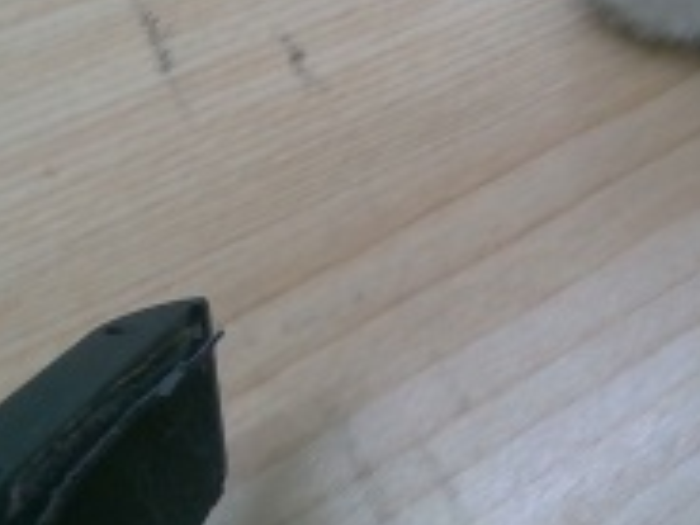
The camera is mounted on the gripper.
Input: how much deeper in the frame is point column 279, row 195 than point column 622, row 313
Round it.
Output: About 1 inch
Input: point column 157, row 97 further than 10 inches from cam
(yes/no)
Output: No
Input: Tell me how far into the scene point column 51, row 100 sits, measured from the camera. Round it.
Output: About 6 inches
